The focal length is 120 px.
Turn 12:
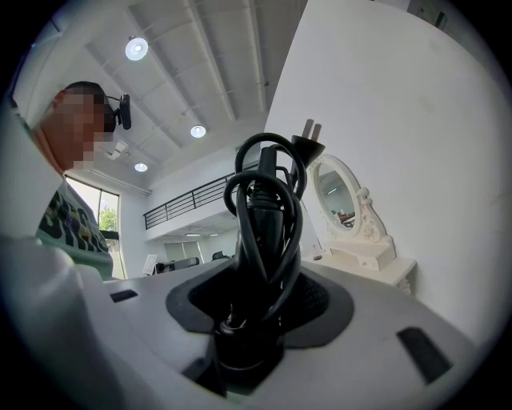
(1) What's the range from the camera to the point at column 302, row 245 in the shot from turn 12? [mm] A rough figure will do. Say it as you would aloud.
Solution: One thousand six hundred sixteen millimetres
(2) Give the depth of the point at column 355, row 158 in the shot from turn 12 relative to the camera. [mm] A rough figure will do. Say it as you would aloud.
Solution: Five hundred forty-two millimetres
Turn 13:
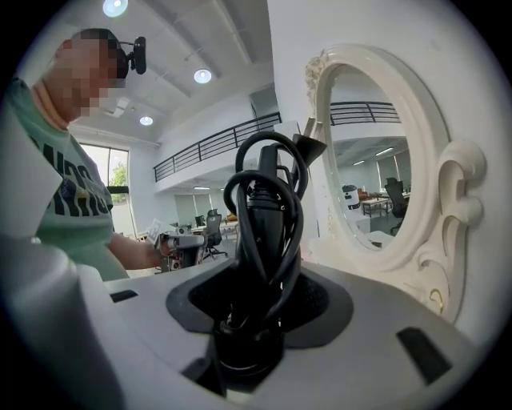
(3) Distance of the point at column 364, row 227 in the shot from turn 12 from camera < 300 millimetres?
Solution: No
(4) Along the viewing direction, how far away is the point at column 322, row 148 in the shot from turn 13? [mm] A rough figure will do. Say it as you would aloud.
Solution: One hundred millimetres
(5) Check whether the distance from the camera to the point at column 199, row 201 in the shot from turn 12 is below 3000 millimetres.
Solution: No
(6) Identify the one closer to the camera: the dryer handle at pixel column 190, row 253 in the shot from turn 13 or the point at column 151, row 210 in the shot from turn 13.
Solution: The dryer handle at pixel column 190, row 253 in the shot from turn 13
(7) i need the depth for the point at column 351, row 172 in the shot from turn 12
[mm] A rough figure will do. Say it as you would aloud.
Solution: Six hundred eighteen millimetres
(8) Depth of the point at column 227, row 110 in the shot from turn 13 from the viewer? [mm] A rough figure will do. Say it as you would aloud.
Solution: Three thousand five hundred thirty-seven millimetres
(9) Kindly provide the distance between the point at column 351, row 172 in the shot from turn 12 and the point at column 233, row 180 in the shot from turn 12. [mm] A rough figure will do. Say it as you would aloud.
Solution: Seven hundred ninety-six millimetres
